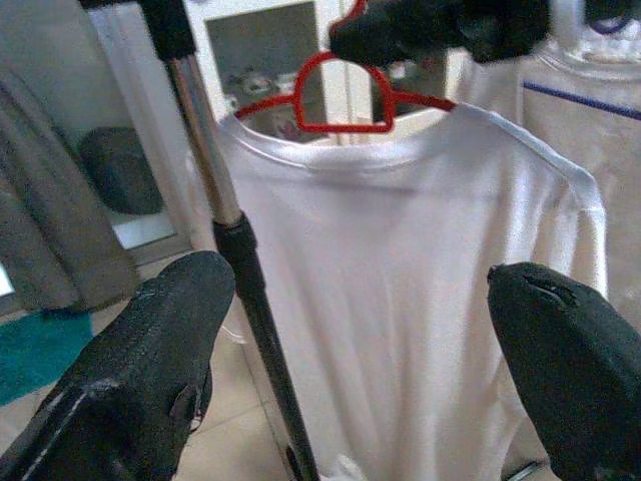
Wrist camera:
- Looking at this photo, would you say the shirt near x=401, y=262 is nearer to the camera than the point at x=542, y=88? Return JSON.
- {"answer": true}
